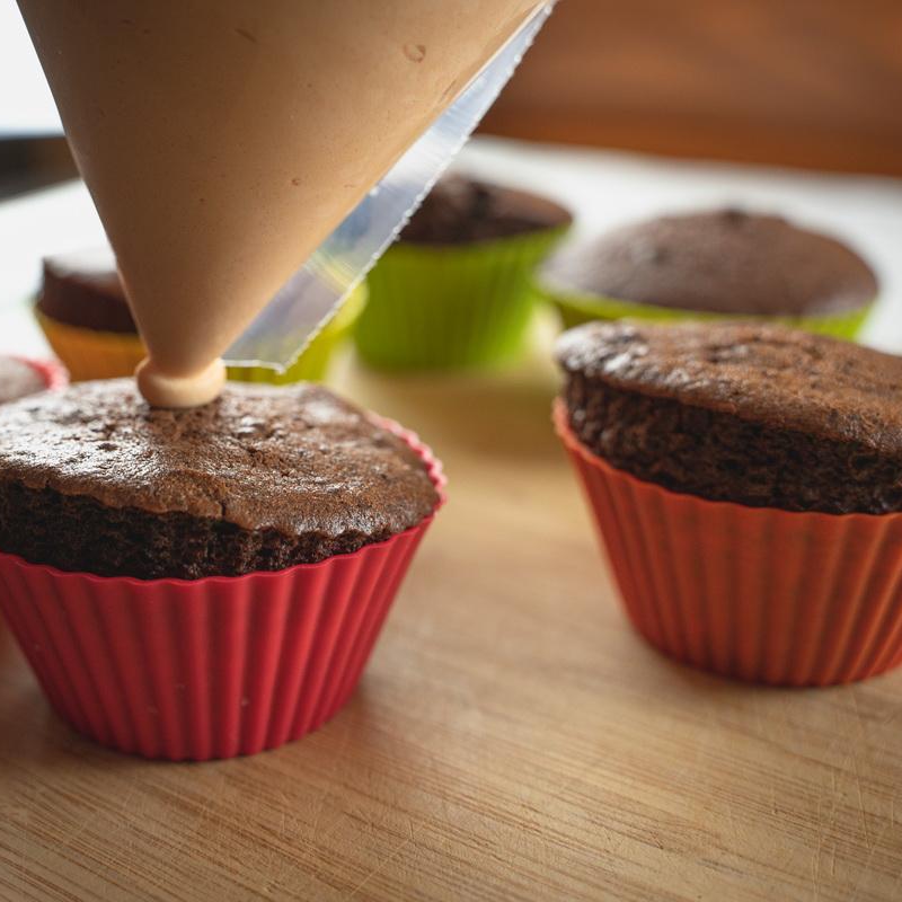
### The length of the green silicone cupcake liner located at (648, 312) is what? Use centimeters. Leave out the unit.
6.7

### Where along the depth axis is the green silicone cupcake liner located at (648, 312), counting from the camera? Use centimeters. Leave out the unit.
33.3

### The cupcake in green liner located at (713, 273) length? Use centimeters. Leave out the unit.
6.9

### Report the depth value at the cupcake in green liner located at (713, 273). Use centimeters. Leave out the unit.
33.7

